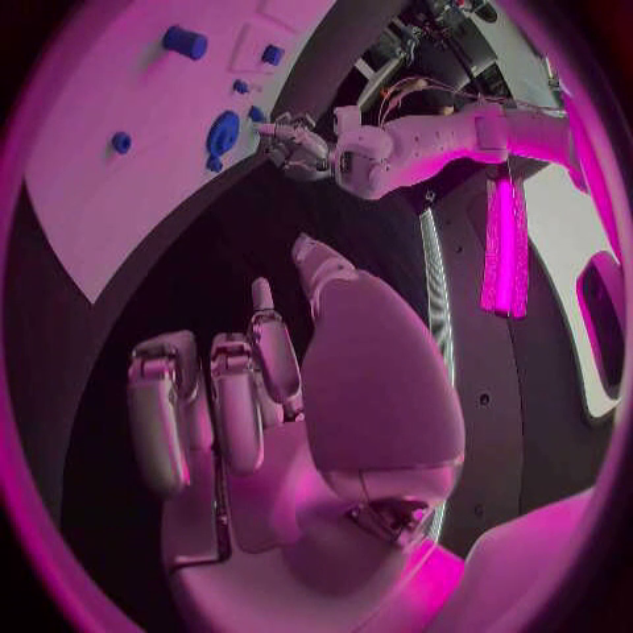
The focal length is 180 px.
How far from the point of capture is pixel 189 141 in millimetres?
147

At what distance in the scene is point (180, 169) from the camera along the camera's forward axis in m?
0.16

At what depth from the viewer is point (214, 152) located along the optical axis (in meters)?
0.20

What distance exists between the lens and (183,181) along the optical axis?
187mm

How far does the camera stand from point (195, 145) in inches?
6.42

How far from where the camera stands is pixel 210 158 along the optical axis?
20.8 centimetres

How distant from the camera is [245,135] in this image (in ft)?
0.83

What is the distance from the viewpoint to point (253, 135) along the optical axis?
10.85 inches

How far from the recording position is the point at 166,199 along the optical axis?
0.572 feet
